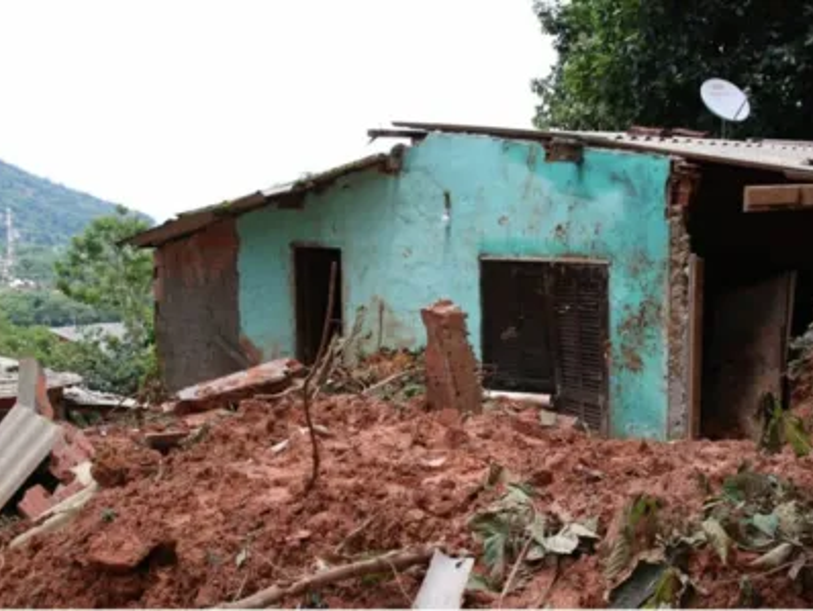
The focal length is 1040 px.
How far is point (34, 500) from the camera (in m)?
5.25
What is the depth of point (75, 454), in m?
5.99
